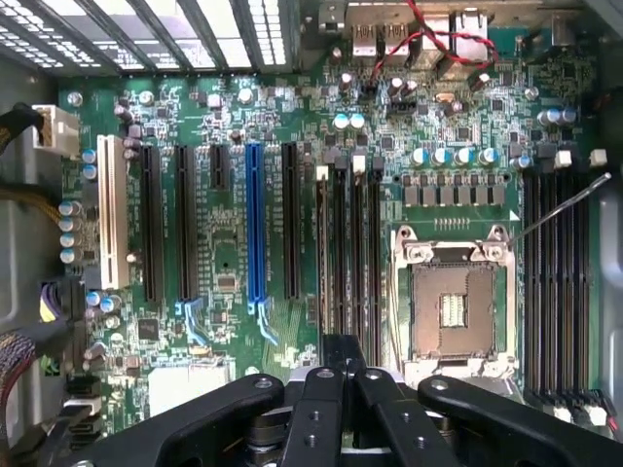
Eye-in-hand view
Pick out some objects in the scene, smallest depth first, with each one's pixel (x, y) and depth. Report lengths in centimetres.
red wire: [23, 366]; 15.5 cm
green motherboard: [267, 214]; 22.7 cm

